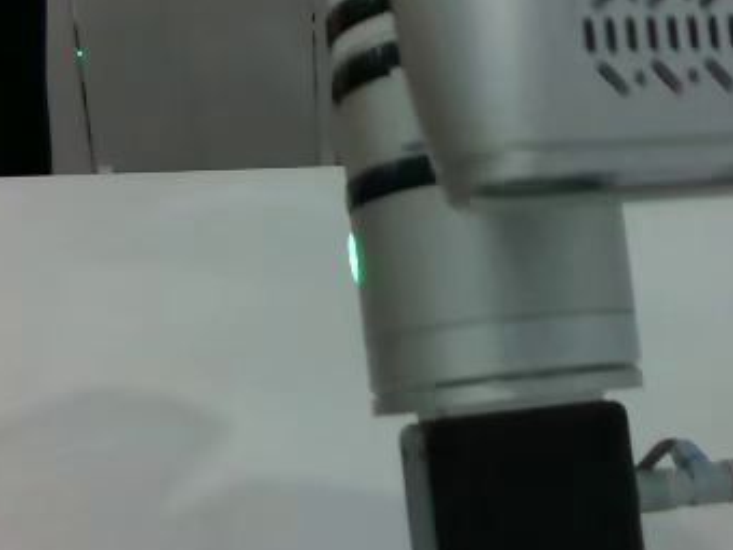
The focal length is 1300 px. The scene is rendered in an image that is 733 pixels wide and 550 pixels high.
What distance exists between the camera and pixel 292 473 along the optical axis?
1.645ft

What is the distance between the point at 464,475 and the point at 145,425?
1.018ft

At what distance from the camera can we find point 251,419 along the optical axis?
0.531 metres

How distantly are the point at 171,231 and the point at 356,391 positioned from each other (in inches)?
6.65

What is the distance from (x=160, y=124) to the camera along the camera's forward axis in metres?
1.738

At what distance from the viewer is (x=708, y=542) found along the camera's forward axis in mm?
470

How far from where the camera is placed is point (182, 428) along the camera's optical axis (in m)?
0.525

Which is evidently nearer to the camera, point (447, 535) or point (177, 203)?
point (447, 535)

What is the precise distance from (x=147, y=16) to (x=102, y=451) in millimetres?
1233

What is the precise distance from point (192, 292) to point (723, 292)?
257 mm

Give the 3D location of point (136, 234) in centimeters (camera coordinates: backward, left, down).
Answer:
(-66.9, 11.5, -2.0)

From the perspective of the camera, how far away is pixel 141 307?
0.605 m

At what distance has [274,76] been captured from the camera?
1.728 m

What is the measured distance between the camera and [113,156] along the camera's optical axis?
5.749 ft

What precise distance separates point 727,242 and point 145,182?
1.030 ft

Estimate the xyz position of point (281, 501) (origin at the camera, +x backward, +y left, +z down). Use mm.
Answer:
(-486, 32, 84)

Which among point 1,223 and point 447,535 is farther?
point 1,223

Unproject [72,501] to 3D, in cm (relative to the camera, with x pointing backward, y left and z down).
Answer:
(-48.4, 10.7, 8.3)

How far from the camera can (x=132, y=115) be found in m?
1.728

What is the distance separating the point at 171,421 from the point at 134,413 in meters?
0.016
